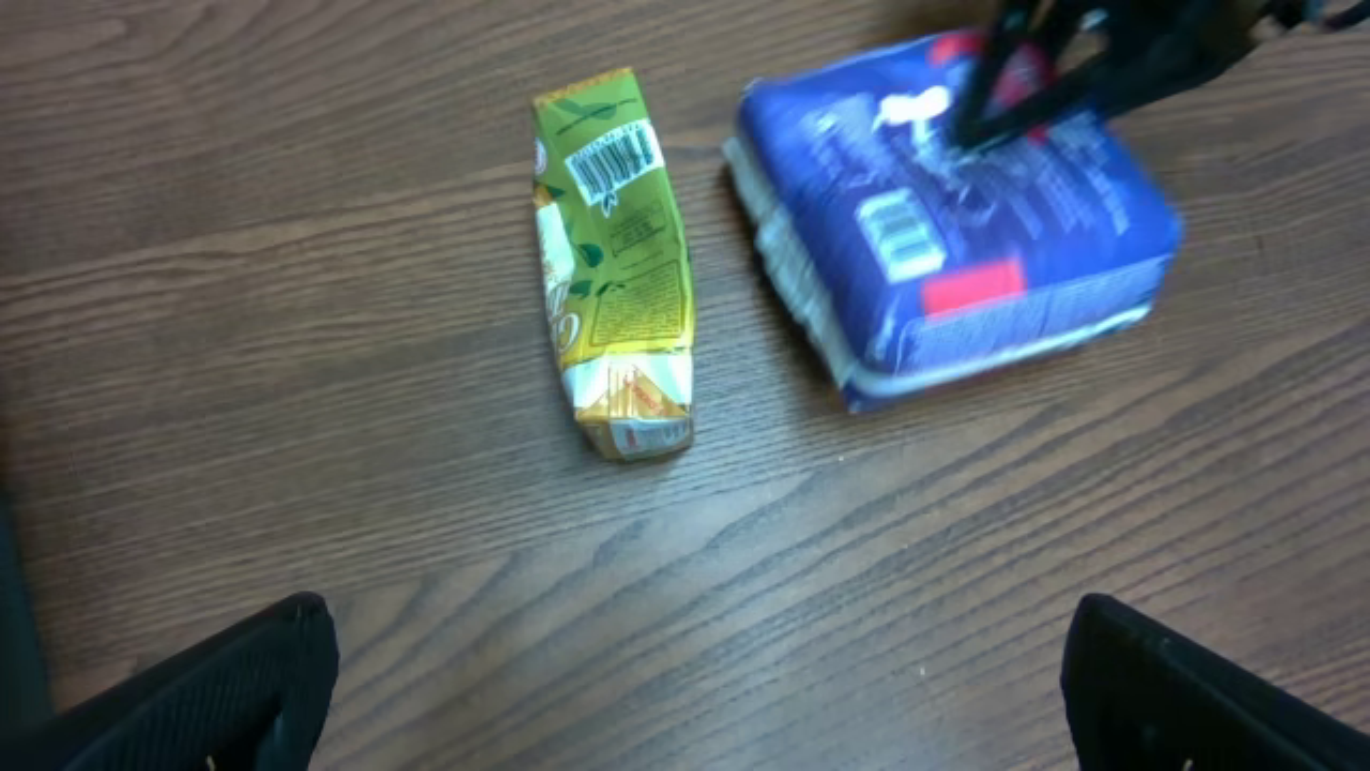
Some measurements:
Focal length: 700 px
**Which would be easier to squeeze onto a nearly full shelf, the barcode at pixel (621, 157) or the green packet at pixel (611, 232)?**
the barcode

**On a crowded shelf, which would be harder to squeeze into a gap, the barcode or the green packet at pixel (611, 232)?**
the green packet

